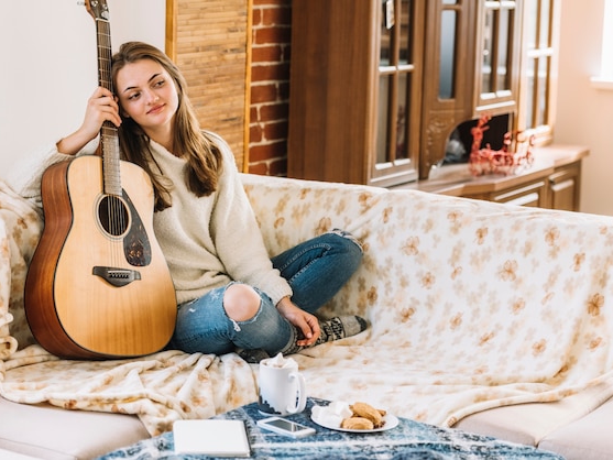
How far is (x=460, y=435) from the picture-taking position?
1976mm

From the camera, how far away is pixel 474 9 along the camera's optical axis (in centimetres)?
419

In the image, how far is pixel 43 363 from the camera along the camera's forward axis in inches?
99.0

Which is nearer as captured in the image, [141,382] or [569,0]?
[141,382]

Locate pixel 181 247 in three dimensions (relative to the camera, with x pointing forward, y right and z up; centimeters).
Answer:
(281, -32, -4)

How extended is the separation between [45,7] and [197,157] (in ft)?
2.05

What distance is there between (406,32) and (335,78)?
1.13 ft

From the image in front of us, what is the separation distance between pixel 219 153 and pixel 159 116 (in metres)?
0.22

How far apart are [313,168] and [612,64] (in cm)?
206

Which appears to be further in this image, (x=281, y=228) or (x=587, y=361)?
(x=281, y=228)

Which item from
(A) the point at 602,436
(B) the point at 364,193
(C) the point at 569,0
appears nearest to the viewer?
(A) the point at 602,436

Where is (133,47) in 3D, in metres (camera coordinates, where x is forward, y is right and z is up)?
(2.76, -0.43, 0.46)

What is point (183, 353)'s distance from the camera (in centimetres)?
266

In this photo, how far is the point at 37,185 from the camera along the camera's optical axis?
2632mm

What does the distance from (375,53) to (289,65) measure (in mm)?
364

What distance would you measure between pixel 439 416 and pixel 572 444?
0.28 meters

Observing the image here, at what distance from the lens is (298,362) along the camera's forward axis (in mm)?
2656

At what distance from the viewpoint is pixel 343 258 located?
284 cm

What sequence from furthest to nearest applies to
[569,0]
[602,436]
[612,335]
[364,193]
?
[569,0] → [364,193] → [612,335] → [602,436]

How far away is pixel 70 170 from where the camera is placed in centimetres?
253

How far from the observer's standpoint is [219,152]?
2898 millimetres

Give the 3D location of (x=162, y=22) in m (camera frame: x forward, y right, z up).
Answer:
(3.32, -0.43, 0.62)
